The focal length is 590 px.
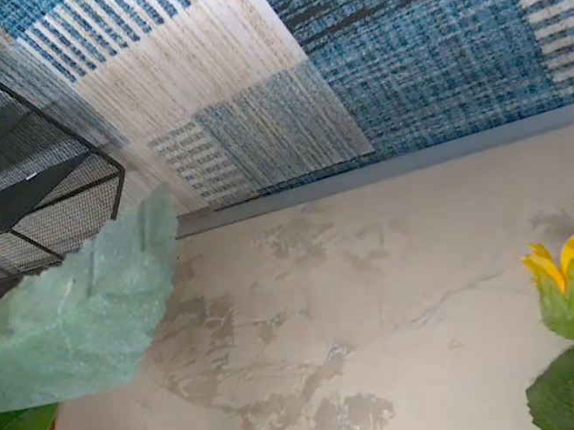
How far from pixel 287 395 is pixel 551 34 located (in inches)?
11.73

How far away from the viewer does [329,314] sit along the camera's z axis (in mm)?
473

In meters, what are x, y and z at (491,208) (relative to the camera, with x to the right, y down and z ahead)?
(0.137, -0.001, 0.444)

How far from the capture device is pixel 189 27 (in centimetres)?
47.1

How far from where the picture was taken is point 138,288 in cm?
15.6

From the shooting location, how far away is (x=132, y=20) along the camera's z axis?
47.2 centimetres

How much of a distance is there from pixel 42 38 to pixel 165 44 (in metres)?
0.11

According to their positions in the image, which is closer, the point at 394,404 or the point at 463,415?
the point at 463,415

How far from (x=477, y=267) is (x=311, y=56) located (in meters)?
0.19

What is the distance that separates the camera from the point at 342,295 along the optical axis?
1.567ft

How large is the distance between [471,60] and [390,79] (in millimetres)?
57

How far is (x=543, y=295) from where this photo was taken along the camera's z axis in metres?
0.34

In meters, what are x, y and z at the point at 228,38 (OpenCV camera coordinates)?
(-0.051, -0.128, 0.474)

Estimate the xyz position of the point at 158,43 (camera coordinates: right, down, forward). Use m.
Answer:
(-0.110, -0.130, 0.486)

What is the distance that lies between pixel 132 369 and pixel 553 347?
0.28 metres

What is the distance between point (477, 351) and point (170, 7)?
1.048ft

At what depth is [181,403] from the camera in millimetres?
515

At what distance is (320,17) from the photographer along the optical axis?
45.1 centimetres

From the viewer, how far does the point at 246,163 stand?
1.928 ft
